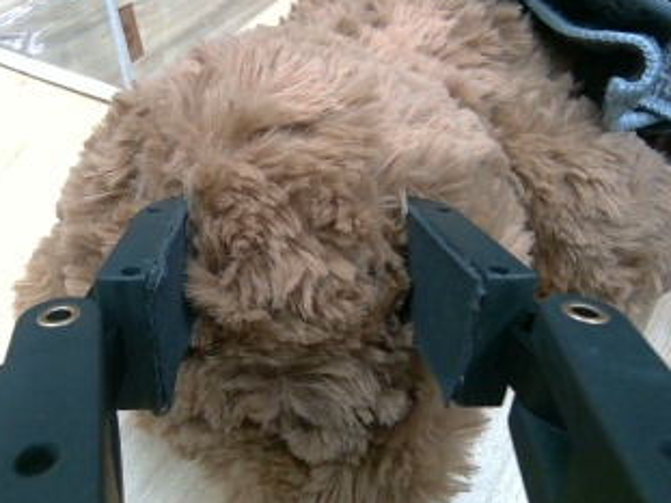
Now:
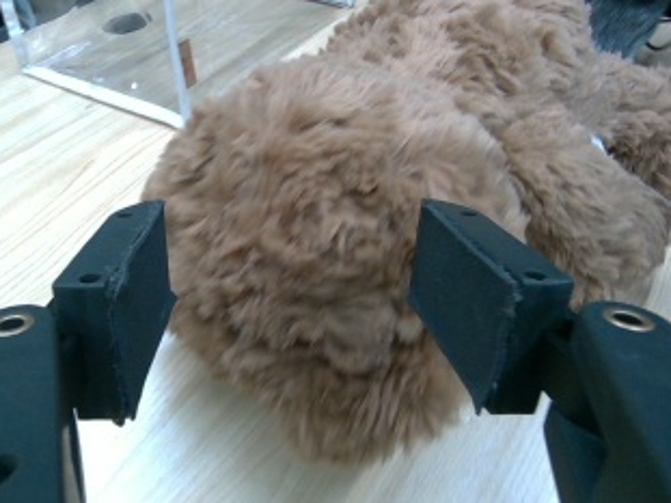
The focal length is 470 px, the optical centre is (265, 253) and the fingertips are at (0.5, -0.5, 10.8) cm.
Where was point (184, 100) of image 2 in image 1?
[129, 76]
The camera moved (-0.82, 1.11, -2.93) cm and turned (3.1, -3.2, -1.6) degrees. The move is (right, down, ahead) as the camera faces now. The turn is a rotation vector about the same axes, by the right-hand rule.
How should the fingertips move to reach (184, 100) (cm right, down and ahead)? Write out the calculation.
Same point in image 1: (129, 76)
Lens distortion: small
Without the rotation = (129, 76) rotated by (-3.1, 3.2, 1.6) degrees = (164, 103)
Shift in x = 164 - 184 = -20 px
Pixels from centre = 164 - 265 = -101 px
Depth = (focal length × move right - pixels from centre × move ahead) / shift = (470 × (-0.82) - (-101) × (-2.93)) / (-20) = (-385.4 - 295.93) / (-20) = -681.33 / (-20) = 34.1 cm
Right of the camera = (x - centre x) × depth / focal length = (184 - 265) × 34.1 / 470 = -5.9 cm
Down from the camera = (y - centre y) × depth / focal length = (100 - 253) × 34.1 / 470 = -11.1 cm
Offset = (right, down, depth) - fingertips = (-5.9, -11.1, 34.1) - (0.5, -0.5, 10.8) = (-6.4, -10.6, 23.3) cm
Between the fingers? no
